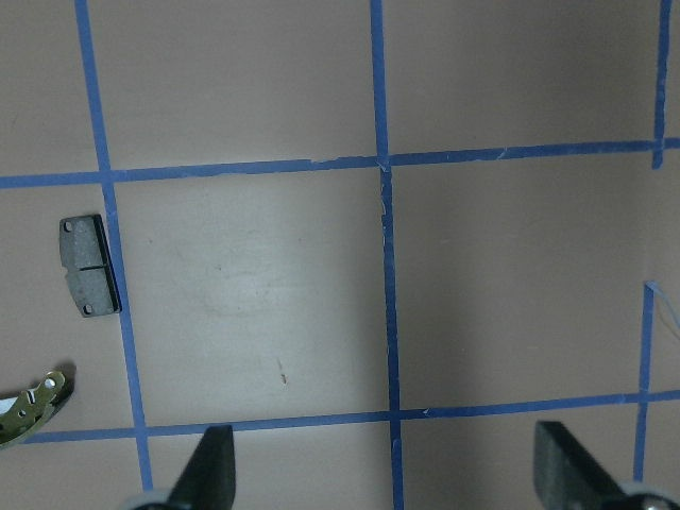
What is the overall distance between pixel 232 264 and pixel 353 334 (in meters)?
0.128

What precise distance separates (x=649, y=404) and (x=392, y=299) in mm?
276

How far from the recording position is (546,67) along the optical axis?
0.421 metres

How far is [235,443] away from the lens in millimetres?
475

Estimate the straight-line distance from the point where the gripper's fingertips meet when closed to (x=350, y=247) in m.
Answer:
0.292

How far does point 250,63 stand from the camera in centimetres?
41.4

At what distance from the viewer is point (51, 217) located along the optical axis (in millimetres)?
432

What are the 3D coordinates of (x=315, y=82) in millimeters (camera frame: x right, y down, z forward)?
(-24, -148, 419)

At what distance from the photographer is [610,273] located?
0.455 meters

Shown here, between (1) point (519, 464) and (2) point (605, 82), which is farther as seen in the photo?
(1) point (519, 464)

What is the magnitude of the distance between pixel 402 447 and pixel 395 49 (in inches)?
14.47

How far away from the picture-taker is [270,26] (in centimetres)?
41.0

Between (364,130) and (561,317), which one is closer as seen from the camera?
(364,130)

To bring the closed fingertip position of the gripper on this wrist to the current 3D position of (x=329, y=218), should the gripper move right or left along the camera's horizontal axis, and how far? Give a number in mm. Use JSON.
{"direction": "left", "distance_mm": 24}

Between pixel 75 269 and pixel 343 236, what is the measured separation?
23.8 cm

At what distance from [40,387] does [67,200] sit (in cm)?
17.0

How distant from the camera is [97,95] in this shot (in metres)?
0.416

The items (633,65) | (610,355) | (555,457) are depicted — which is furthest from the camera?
(610,355)

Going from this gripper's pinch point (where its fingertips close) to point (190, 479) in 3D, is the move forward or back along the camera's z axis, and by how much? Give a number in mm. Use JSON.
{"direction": "back", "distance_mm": 45}

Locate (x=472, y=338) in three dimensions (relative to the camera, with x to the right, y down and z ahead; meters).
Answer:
(0.122, 0.076, 0.463)

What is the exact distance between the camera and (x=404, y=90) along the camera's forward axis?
0.422m

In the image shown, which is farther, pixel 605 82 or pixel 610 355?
pixel 610 355

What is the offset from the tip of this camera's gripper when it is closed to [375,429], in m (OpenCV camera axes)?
(0.019, 0.110, 0.316)

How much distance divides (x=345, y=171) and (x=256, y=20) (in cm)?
14.4

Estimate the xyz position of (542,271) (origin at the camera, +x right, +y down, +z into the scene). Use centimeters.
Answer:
(18.3, 1.3, 45.3)

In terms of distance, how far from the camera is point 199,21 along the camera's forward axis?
40.7cm

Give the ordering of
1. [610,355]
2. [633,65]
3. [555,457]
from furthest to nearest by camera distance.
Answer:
1. [610,355]
2. [633,65]
3. [555,457]
